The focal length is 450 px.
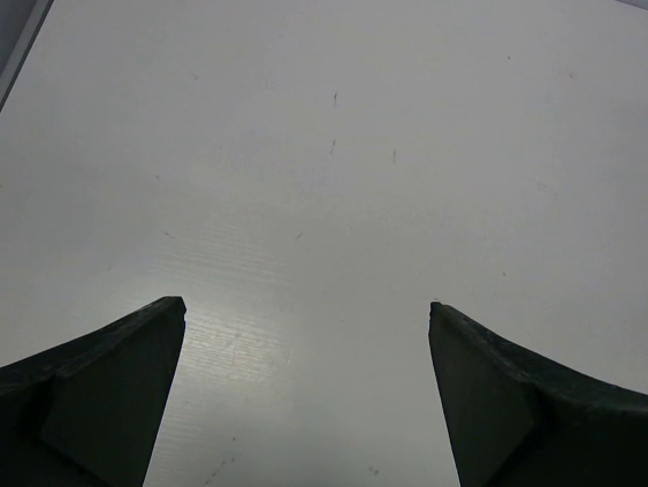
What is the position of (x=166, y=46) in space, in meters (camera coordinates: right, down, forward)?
(-0.158, -0.197, 0.457)

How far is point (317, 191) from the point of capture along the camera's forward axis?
43.5cm

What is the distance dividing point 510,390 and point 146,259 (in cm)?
35.7

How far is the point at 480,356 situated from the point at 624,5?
0.69 metres

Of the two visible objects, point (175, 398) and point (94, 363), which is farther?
point (175, 398)

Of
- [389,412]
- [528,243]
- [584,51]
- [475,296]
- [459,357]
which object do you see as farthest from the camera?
[584,51]

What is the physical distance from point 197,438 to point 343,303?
0.537 feet

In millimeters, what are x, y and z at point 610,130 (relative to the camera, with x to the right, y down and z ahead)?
(331, -130, 524)

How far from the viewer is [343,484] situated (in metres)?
0.36

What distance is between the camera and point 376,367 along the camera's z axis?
39.1cm

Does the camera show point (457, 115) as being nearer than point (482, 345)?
No

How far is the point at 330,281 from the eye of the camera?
409 millimetres

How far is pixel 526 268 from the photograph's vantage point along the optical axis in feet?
1.47

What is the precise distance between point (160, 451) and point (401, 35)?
48.1cm

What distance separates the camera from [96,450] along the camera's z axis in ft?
0.30

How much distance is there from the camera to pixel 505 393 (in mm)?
86

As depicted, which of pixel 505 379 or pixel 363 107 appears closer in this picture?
pixel 505 379

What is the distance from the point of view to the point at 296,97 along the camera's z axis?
46.4cm

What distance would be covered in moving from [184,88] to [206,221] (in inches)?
5.58

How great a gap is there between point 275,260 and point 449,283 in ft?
0.54

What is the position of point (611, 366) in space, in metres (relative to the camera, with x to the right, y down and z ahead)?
(0.278, 0.119, 0.429)

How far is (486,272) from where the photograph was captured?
1.437 feet

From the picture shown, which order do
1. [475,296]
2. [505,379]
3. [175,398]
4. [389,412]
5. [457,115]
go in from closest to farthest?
[505,379] < [175,398] < [389,412] < [475,296] < [457,115]
